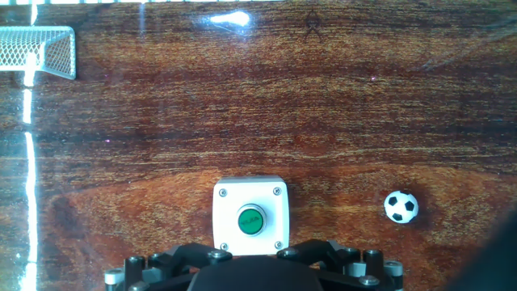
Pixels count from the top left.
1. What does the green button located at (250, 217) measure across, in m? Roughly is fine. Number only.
0.02
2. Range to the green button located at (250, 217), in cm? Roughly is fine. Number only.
34
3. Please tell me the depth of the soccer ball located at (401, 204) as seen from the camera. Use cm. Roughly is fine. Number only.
39
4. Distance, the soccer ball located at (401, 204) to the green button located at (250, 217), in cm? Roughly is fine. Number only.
17
